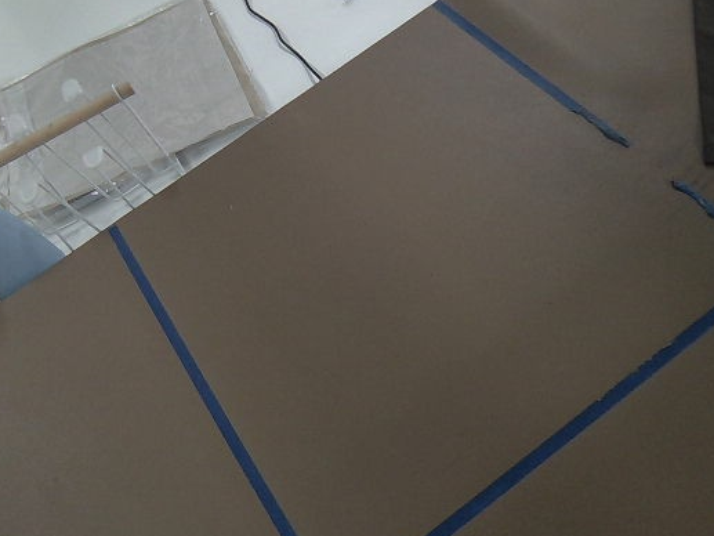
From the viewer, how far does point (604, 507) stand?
43.2 centimetres

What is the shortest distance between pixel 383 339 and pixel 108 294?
26.1 centimetres

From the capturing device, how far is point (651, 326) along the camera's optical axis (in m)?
0.48

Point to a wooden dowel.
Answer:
[17,149]

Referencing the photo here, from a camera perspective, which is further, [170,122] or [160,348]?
[170,122]

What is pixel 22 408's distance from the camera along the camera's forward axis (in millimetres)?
549

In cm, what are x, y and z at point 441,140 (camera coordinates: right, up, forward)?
(7.6, 11.6, 58.7)

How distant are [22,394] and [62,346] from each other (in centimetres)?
5.2

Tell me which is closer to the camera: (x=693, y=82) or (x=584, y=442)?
(x=584, y=442)

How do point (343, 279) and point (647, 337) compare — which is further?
point (343, 279)

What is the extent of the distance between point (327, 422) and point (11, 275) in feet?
1.14

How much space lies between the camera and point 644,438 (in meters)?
0.45

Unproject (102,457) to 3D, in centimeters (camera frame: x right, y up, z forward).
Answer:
(-20.6, -15.4, 51.5)

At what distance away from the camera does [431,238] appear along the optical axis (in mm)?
545

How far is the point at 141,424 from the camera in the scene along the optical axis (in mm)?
521

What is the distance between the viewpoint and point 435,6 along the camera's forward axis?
0.66 m

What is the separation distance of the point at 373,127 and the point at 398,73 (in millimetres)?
67

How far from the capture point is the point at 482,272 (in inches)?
20.57
